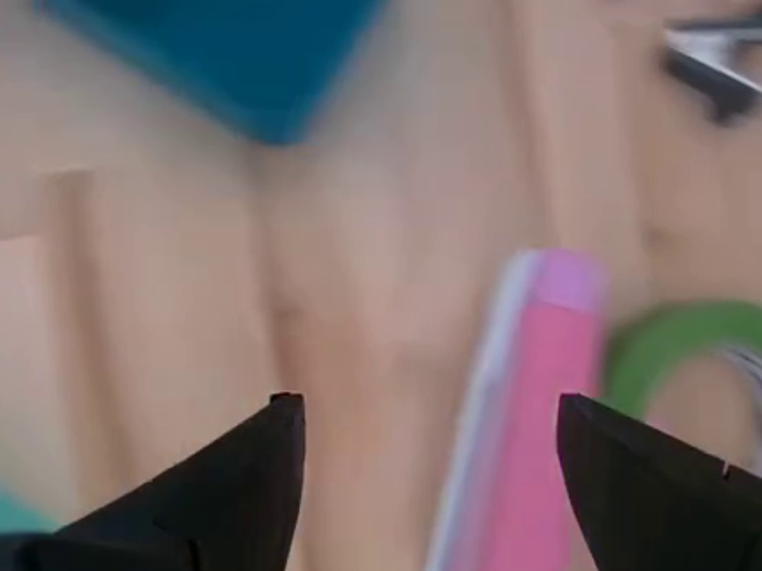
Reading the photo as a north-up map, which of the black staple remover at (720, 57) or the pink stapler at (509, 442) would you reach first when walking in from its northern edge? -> The black staple remover.
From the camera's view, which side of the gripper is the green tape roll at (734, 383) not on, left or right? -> Left.
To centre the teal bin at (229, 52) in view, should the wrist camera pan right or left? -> Left.
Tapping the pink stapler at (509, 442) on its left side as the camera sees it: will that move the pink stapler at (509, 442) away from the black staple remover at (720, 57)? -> No.
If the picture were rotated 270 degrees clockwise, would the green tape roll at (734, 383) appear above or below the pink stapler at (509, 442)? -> Above.
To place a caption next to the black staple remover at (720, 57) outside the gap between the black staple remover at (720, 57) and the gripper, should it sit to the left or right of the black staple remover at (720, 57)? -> Right.
